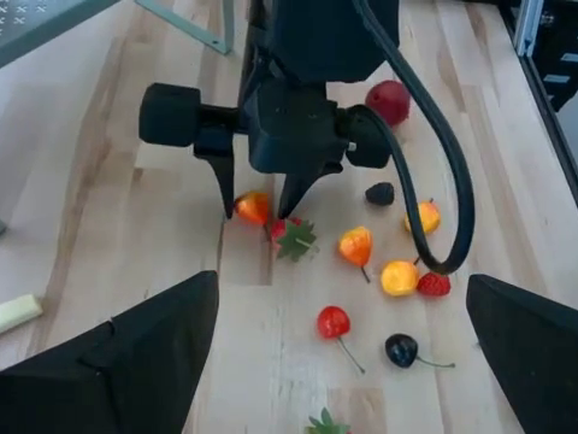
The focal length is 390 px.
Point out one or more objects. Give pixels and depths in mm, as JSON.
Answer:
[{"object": "dark cherry", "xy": [401, 350], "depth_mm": 289}]

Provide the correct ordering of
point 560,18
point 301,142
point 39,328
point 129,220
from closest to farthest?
point 301,142 < point 39,328 < point 129,220 < point 560,18

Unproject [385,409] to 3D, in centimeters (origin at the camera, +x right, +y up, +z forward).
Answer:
(7.3, -14.4, 28.6)

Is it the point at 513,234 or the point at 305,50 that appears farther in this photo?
the point at 513,234

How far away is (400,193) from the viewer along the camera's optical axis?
0.38 meters

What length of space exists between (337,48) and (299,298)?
20.2 cm

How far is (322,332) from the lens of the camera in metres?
0.30

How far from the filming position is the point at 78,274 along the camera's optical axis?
317 mm

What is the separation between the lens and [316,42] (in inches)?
7.11

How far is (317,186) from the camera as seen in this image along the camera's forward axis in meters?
0.38

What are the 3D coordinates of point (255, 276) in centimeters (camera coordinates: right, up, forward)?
(-2.7, -5.0, 32.8)

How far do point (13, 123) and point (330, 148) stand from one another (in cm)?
32.6

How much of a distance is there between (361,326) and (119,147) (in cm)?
27.6

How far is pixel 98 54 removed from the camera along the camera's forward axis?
0.43 metres

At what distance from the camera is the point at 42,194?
348 millimetres

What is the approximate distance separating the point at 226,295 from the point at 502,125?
363 mm

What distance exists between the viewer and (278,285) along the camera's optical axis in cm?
32.6

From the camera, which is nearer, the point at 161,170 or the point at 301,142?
the point at 301,142
